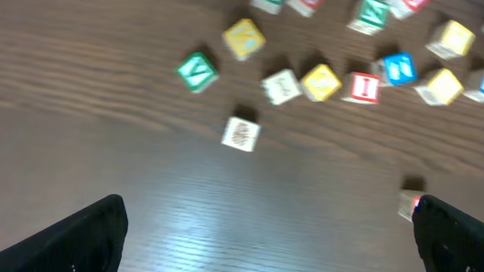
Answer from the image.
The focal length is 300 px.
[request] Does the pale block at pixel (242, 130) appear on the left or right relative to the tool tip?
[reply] Left
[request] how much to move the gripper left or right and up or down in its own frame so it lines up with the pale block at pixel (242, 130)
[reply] Left 1.0 inches, down 3.3 inches
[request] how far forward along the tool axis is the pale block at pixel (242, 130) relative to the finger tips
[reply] Approx. 7.7 inches
